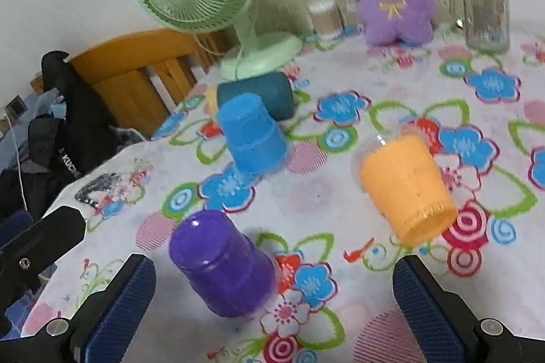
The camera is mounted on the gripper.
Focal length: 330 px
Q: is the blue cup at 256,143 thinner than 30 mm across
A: no
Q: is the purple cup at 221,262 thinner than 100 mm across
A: yes
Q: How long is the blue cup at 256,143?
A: 91 mm
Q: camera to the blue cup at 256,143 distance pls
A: 351 mm
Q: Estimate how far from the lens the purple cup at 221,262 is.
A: 217 mm
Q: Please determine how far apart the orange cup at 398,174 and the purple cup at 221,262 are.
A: 147 mm
